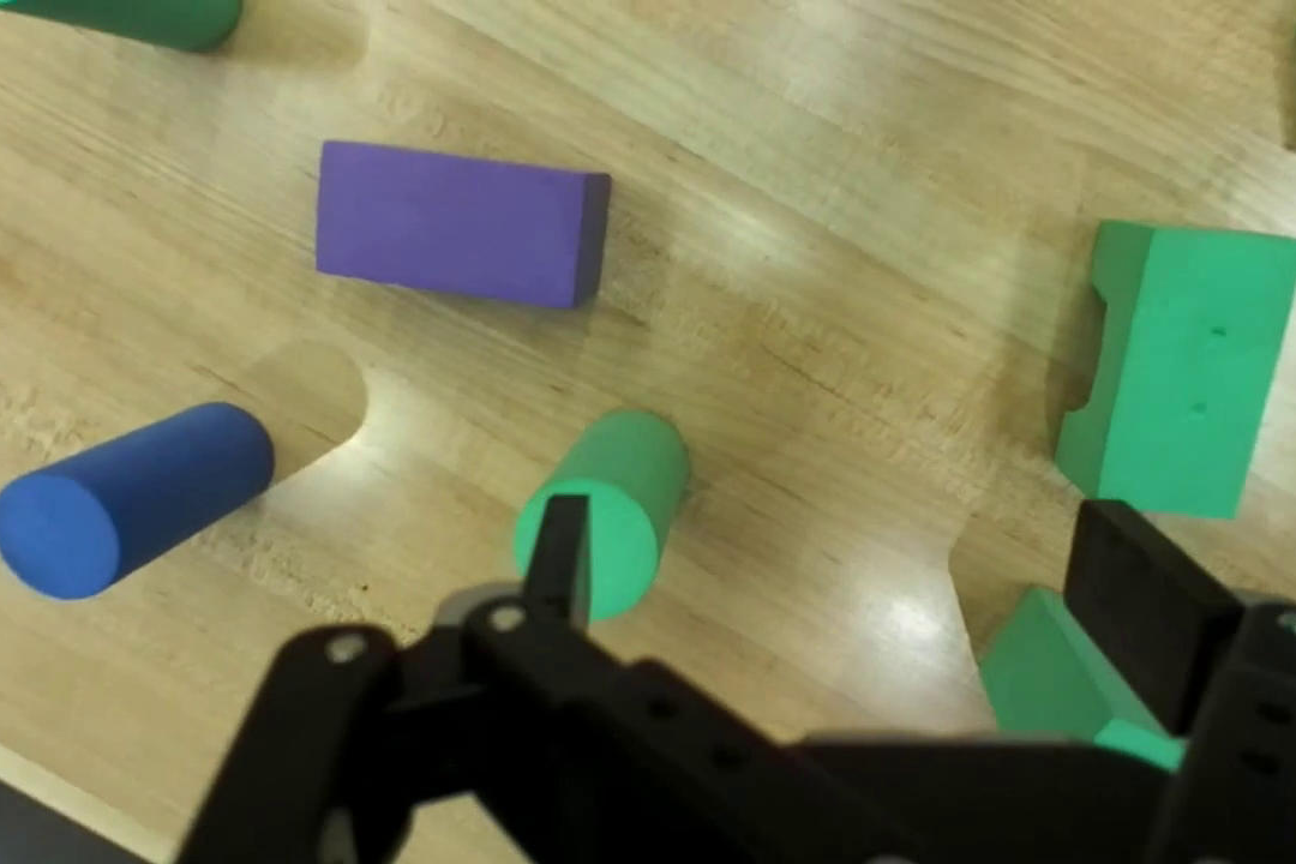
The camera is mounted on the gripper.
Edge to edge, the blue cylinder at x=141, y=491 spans 3.8 cm.
